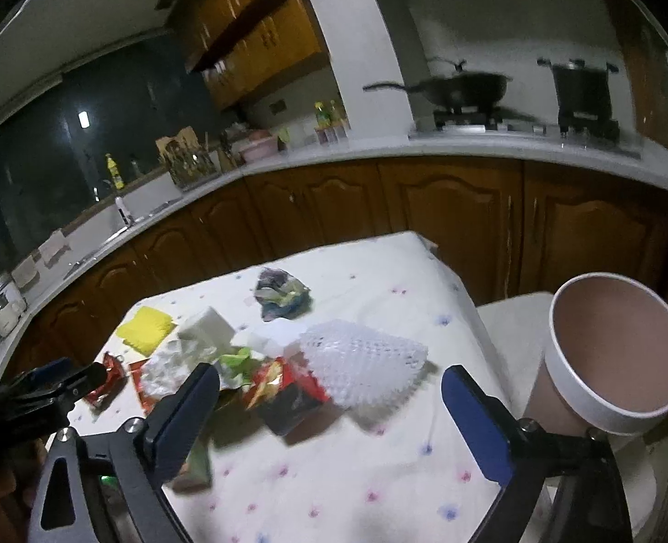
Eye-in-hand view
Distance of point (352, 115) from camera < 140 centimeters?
yes

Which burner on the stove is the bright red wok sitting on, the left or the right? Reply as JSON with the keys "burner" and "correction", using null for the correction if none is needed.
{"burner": "left", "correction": "The wok is black, not bright red."}

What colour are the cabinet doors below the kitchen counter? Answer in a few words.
Brown

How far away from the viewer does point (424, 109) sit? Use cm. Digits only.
94.8

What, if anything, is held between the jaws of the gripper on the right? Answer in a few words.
Nothing

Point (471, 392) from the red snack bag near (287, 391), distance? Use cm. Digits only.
15.4

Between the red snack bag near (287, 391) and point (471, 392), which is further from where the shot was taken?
red snack bag near (287, 391)

